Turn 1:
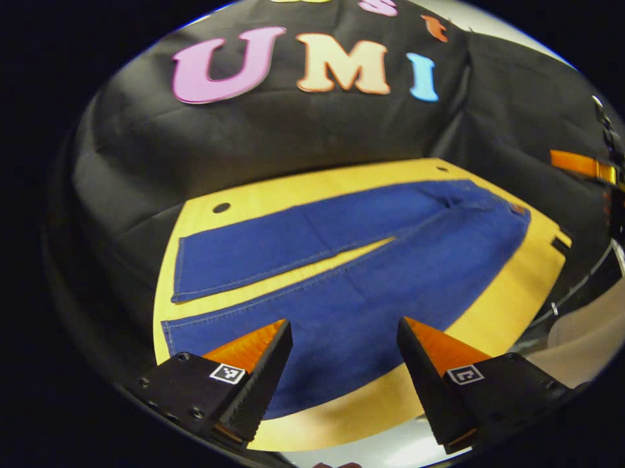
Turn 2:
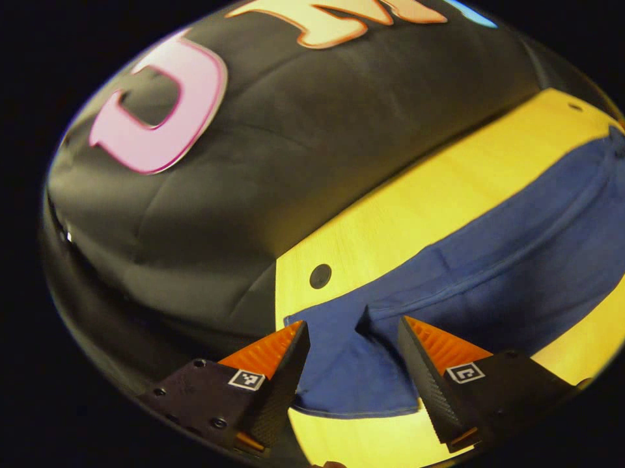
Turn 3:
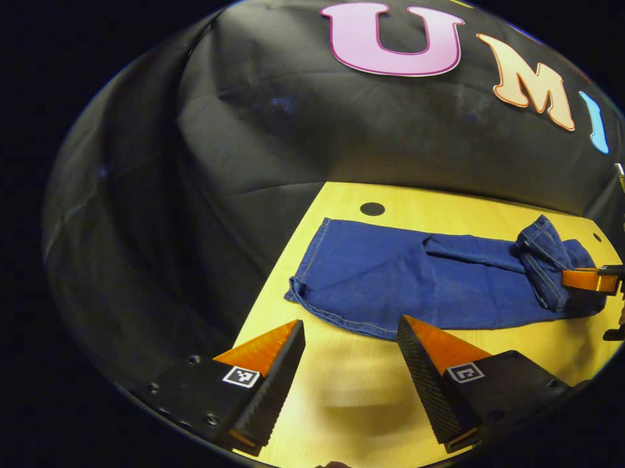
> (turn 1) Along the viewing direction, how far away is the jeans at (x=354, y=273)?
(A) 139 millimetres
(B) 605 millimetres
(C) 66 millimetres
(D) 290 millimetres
D
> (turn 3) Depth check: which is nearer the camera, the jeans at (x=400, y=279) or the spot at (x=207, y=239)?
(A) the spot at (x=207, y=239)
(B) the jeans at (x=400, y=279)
B
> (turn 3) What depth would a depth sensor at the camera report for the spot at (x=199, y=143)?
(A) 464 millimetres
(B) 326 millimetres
A
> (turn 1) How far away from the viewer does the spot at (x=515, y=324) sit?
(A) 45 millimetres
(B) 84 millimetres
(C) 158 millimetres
C
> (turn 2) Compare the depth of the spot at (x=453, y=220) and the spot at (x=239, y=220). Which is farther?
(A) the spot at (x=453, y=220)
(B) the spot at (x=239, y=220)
B
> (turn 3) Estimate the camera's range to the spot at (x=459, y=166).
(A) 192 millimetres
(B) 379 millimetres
B
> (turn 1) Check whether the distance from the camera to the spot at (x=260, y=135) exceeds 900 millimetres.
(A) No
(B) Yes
A
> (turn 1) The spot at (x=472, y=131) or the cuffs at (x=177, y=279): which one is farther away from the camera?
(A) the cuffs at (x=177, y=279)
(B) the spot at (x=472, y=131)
B
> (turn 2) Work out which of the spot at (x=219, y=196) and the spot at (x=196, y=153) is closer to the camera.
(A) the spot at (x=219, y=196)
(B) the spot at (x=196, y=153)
B
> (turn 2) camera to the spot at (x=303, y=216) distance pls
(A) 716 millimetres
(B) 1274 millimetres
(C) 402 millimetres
C
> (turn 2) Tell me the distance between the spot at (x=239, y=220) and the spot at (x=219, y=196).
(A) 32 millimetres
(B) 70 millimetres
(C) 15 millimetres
B
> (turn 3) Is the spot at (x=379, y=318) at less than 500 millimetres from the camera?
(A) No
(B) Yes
B
